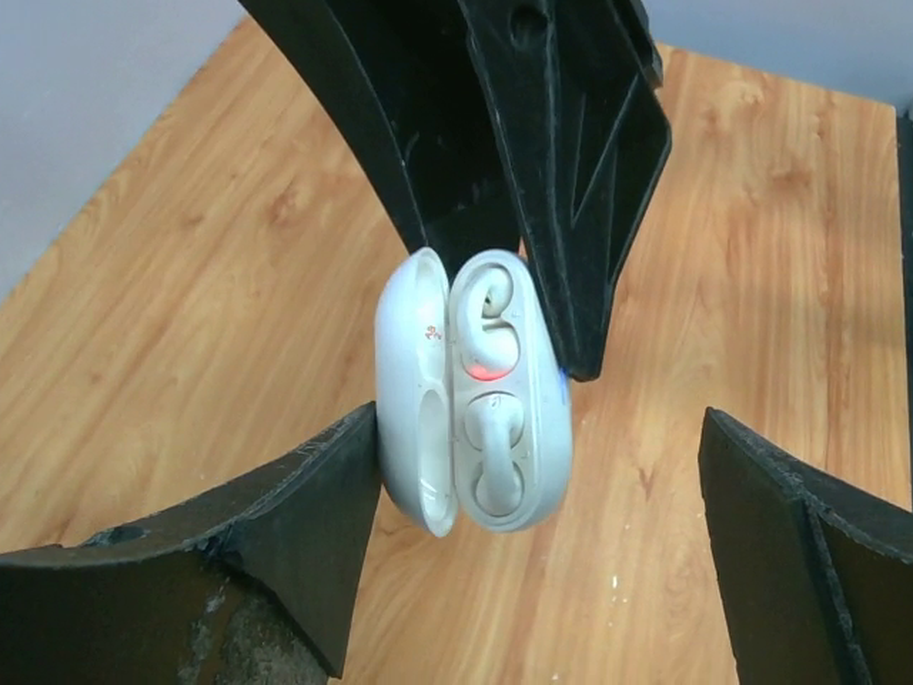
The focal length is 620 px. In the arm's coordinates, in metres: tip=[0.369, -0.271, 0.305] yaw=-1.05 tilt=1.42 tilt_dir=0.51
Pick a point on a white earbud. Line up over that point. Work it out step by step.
White earbud: pixel (494, 413)
Going straight down, the gripper lands at: (543, 420)
Gap right in the image ≈ -0.012 m
Gap up in the image ≈ -0.002 m
Image right, in the arm's axes = (cos(yaw), sin(yaw)) = (cos(-1.05), sin(-1.05)) = (0.498, -0.867)
Image up, in the arm's axes = (-sin(yaw), cos(yaw)) = (0.867, 0.498)
Move = gap right × image right + gap up × image up = -0.012 × (0.498, -0.867) + (-0.002) × (0.867, 0.498) = (-0.008, 0.009) m
Target = tip + move = (0.369, -0.271) + (-0.008, 0.009) = (0.361, -0.262) m
Distance to move = √((-0.008)² + 0.009²) = 0.012 m
Lined up before the move (within 0.02 m)? 0.012 < 0.02, so yes
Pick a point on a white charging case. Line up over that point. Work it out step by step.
White charging case: pixel (430, 460)
Going straight down, the gripper lands at: (543, 420)
Gap right in the image ≈ -0.025 m
Gap up in the image ≈ -0.013 m
Image right, in the arm's axes = (cos(yaw), sin(yaw)) = (cos(-1.05), sin(-1.05)) = (0.498, -0.867)
Image up, in the arm's axes = (-sin(yaw), cos(yaw)) = (0.867, 0.498)
Move = gap right × image right + gap up × image up = -0.025 × (0.498, -0.867) + (-0.013) × (0.867, 0.498) = (-0.024, 0.015) m
Target = tip + move = (0.369, -0.271) + (-0.024, 0.015) = (0.345, -0.256) m
Distance to move = √((-0.024)² + 0.015²) = 0.028 m
Lined up before the move (within 0.02 m)? 0.028 ≥ 0.02, so no
